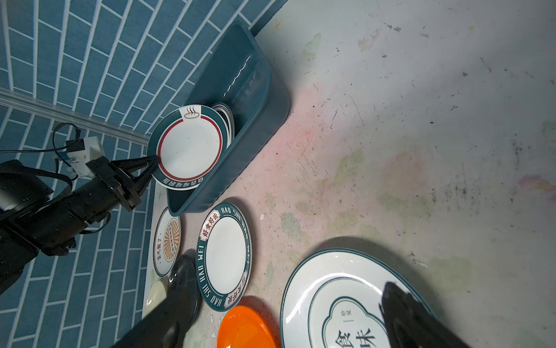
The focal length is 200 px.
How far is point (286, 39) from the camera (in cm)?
38.6
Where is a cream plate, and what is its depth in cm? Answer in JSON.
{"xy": [168, 227], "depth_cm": 58.6}
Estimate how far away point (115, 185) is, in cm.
32.5
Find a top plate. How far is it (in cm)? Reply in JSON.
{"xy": [188, 140], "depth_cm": 42.7}
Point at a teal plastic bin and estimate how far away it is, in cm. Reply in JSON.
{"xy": [240, 81], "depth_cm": 46.1}
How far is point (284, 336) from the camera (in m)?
0.253
